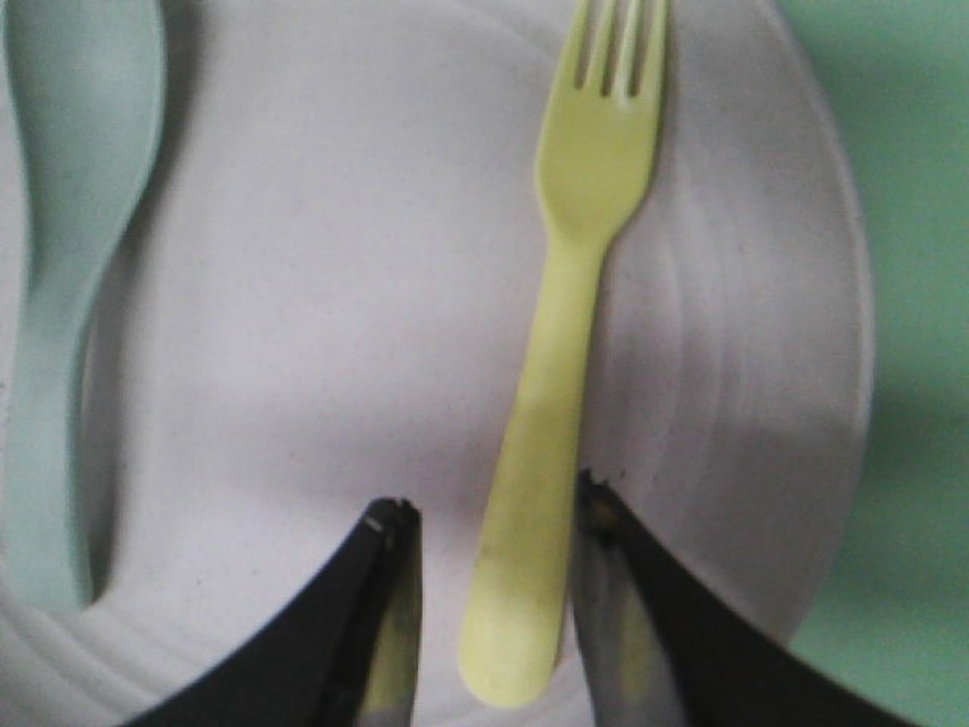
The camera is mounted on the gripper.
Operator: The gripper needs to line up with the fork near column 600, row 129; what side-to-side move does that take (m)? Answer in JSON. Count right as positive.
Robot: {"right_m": 0.023}
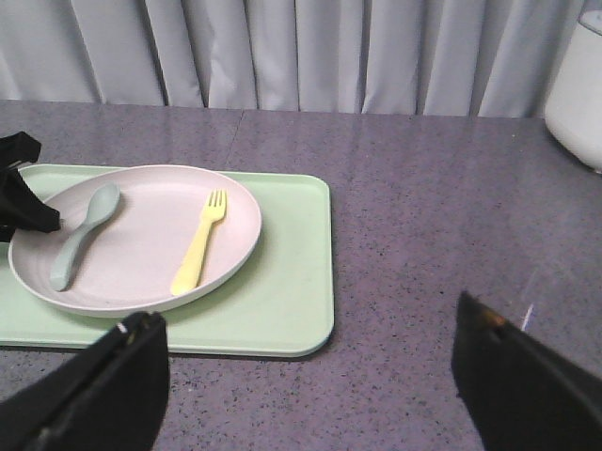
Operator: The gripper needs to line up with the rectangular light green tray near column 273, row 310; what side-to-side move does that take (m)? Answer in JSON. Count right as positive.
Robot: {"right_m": -0.026}
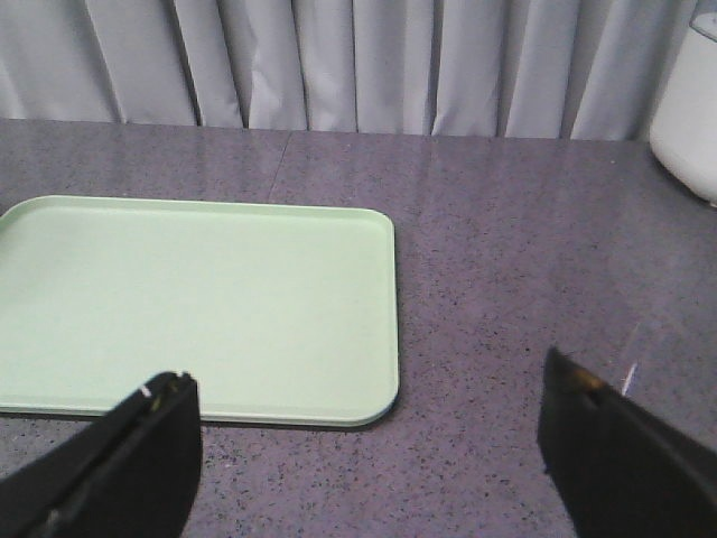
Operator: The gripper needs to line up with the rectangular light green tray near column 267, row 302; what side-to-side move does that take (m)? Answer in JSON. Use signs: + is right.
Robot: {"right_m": -0.077}
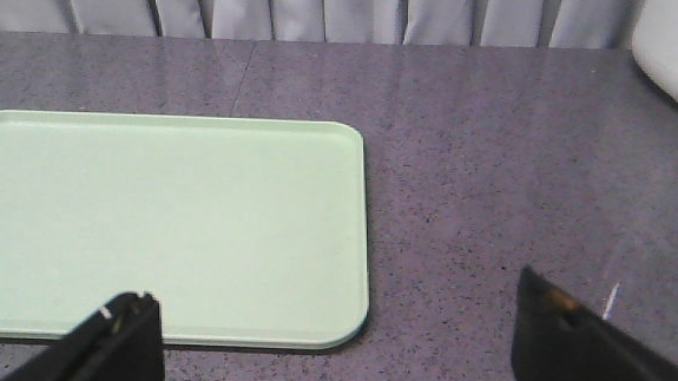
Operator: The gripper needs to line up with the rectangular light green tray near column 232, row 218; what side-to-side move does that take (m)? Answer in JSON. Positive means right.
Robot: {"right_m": -0.075}
